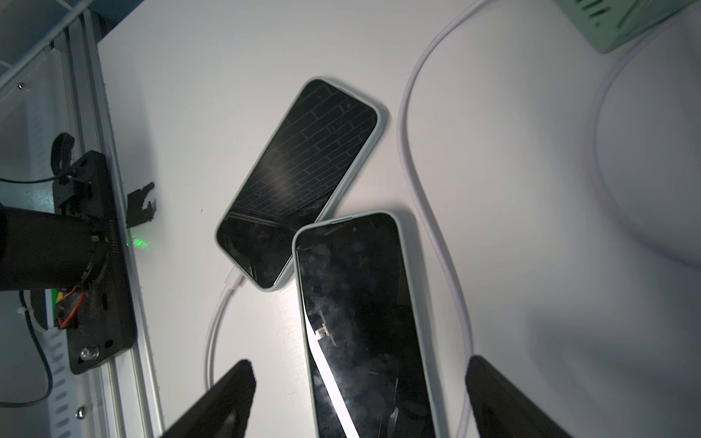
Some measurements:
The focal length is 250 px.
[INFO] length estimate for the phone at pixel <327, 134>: 15.3 cm
